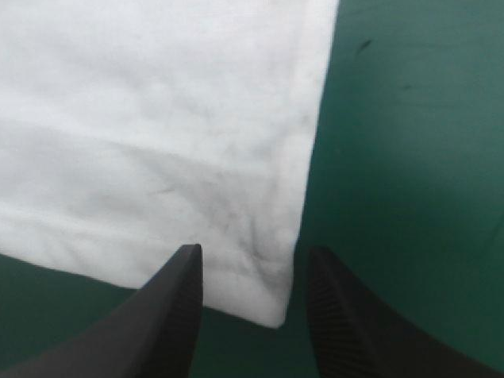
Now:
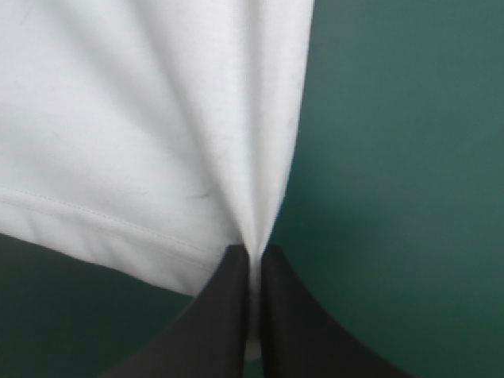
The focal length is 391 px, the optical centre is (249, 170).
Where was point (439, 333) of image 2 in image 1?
out of view
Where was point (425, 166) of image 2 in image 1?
out of view
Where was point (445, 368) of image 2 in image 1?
out of view
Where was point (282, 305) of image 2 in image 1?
on the gripper
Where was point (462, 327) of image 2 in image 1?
out of view
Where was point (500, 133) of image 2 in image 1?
out of view
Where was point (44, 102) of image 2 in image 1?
out of view
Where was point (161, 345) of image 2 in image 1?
on the gripper
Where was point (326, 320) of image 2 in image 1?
on the gripper
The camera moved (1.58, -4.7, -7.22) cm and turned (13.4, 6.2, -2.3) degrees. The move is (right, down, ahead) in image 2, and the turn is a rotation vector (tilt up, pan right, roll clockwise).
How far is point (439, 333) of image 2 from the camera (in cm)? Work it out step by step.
Same point in image 1: out of view, so can't triangulate
Depth by eye ≈ 18.7 cm
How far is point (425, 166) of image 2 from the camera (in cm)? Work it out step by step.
Same point in image 1: out of view, so can't triangulate
Depth by eye ≈ 18.7 cm
